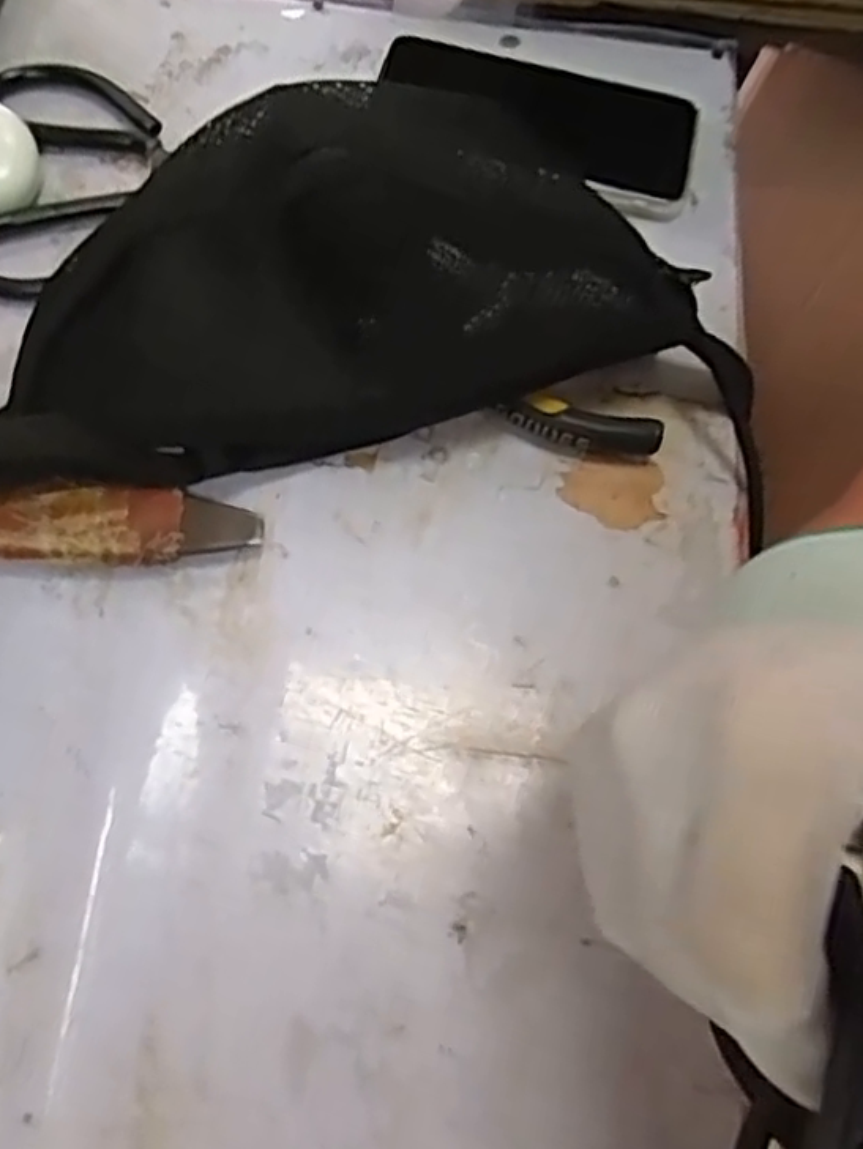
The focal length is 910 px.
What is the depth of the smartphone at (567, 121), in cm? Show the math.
Edges: (377, 79), (692, 158)
Actual span across the view ≈ 16.3 cm
Apparent span = √((692 − 377)² + (158 − 79)²) = 325 px
Depth = focal length × actual span / apparent span = 910 × 16.3 / 325 = 45.6 cm
